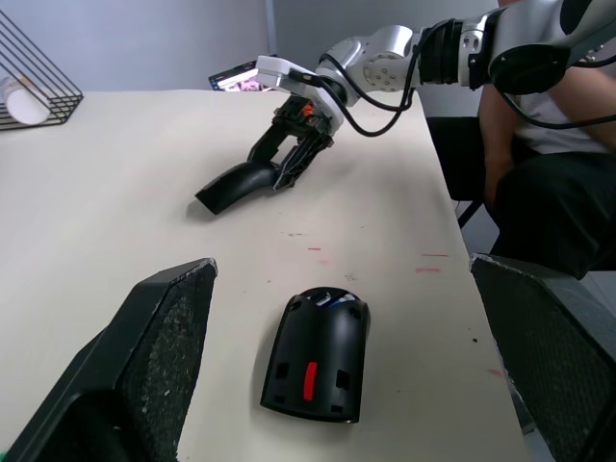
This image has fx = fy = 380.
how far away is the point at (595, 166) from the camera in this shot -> 30.7 inches
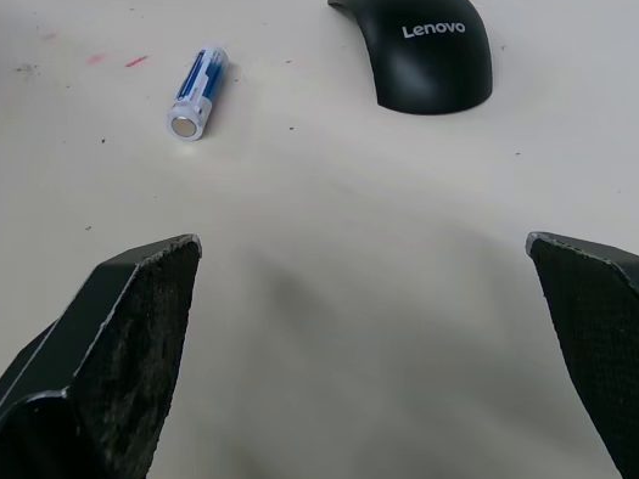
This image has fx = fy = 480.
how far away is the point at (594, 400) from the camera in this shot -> 3.1 inches
